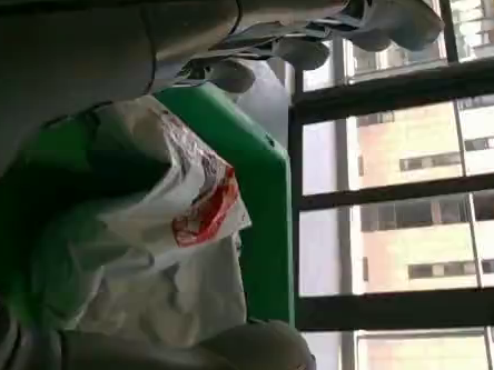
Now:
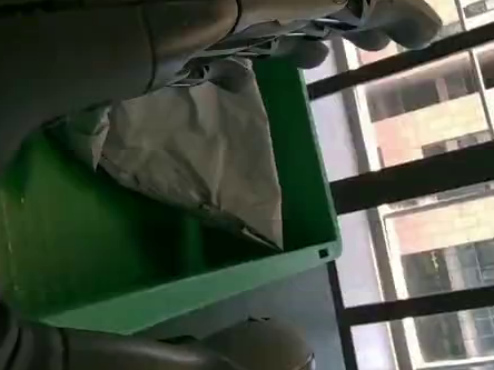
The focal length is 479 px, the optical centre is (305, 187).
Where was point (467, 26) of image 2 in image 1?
[467, 161]
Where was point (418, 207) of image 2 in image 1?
[394, 333]
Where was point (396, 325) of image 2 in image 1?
out of view
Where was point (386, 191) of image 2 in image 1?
[367, 305]
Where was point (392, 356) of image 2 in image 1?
out of view
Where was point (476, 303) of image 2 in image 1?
out of view
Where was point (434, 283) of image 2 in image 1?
out of view
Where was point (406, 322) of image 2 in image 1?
out of view
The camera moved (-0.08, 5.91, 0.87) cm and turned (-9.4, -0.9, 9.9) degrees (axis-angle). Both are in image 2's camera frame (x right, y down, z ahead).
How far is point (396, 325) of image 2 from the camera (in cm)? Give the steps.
Same point in image 1: out of view, so can't triangulate
Depth ~ 125.5 cm
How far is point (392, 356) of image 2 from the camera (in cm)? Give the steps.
Same point in image 1: out of view, so can't triangulate
Depth ~ 125.0 cm
